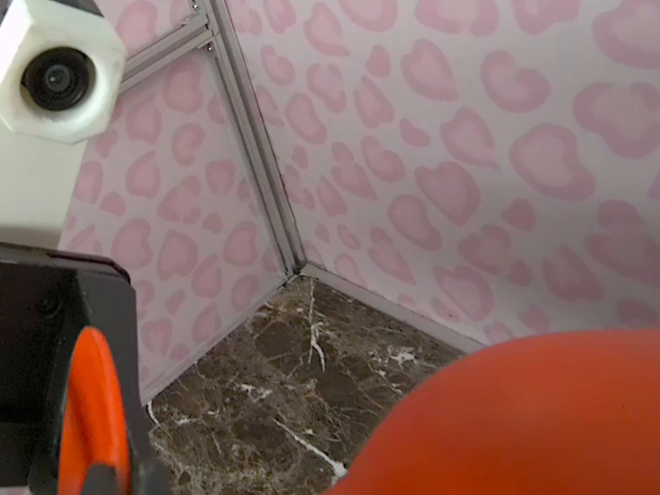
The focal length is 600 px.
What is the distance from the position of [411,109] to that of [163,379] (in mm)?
471

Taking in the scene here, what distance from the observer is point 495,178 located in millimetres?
683

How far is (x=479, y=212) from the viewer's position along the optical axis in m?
0.723

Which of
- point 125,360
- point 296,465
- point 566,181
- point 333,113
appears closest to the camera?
point 125,360

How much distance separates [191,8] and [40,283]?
2.269ft

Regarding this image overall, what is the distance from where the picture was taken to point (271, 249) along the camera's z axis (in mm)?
1013

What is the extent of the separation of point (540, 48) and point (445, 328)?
0.372 metres

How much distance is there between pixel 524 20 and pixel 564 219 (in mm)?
184

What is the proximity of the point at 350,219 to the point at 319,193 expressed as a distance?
54 mm

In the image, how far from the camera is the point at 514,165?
65.7 centimetres

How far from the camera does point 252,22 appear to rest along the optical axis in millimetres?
780

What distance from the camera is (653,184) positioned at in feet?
1.923

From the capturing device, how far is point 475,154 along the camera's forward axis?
2.225 feet

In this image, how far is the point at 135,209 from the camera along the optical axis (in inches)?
32.09

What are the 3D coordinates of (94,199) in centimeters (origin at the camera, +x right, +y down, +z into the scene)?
(-31.0, -5.5, 76.6)

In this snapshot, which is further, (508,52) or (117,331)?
(508,52)

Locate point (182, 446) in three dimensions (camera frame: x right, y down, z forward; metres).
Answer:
(-0.184, 0.231, 0.767)

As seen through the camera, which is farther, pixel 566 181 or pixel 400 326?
pixel 400 326

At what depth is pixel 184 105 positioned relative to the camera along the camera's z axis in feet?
2.701

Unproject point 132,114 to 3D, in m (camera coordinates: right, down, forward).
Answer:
(-0.259, -0.165, 0.769)

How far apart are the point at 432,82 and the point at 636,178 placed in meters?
0.180

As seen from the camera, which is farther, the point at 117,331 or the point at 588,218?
the point at 588,218

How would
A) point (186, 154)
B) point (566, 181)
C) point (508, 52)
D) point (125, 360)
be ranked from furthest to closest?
point (186, 154), point (566, 181), point (508, 52), point (125, 360)
